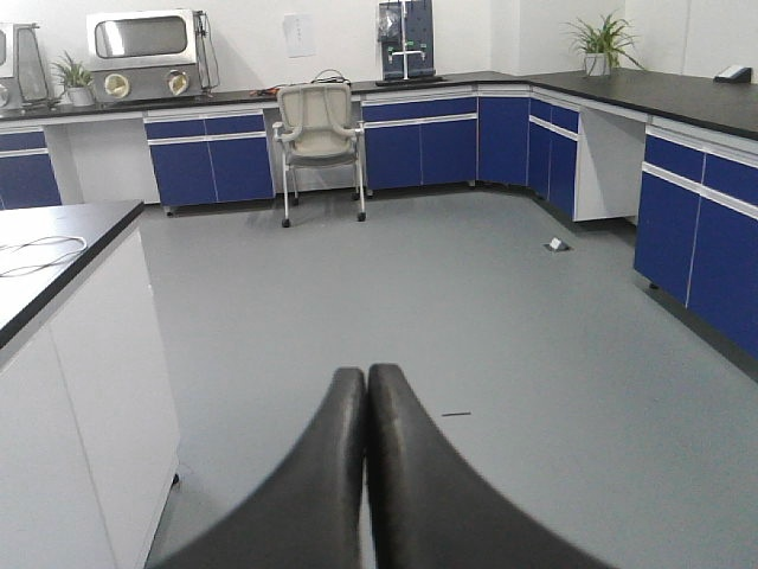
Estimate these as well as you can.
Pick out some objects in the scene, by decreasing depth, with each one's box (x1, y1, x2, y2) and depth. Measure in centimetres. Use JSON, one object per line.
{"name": "white paper sheet", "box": [283, 14, 316, 58], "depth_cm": 442.8}
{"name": "blue cabinet", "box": [362, 97, 477, 190], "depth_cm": 409.3}
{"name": "green potted plant", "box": [52, 52, 95, 107], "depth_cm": 403.3}
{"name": "blue cabinet", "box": [144, 111, 274, 207], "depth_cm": 401.6}
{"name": "silver oven", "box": [86, 9, 218, 102], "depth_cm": 394.6}
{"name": "blue cabinet", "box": [477, 96, 531, 185], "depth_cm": 391.5}
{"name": "beige office chair", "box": [274, 83, 366, 228], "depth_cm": 357.3}
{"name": "green potted plant", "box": [570, 13, 644, 76], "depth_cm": 354.6}
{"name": "blue cabinet", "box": [527, 98, 579, 219], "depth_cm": 341.3}
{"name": "black device", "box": [714, 65, 752, 83], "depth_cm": 280.7}
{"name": "blue cabinet", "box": [634, 172, 700, 305], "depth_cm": 221.9}
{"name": "blue cabinet", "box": [644, 135, 705, 183], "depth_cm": 215.8}
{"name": "blue cabinet", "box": [688, 199, 758, 357], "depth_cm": 194.3}
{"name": "blue cabinet", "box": [704, 154, 758, 206], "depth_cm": 181.9}

